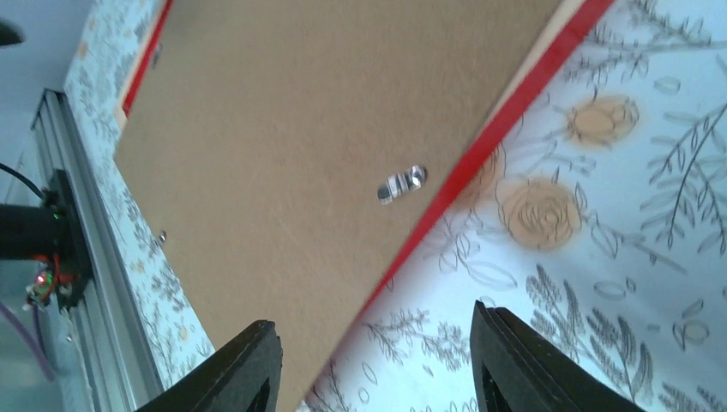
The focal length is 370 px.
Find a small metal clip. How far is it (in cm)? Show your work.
Location: (405, 182)
Opposite edges: (378, 195), (425, 171)
Size in the image = √((425 − 378)² + (195 − 171)²) = 53 px
Real size ≈ 2.3 cm
Distance from the camera = focal length × real size ÷ size in the image = 370 × 2.3 ÷ 53 = 16.1 cm
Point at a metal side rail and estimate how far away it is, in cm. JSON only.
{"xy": [124, 382], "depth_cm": 31.4}
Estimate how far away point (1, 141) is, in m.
0.606
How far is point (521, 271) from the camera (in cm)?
14.1
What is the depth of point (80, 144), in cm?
47.6
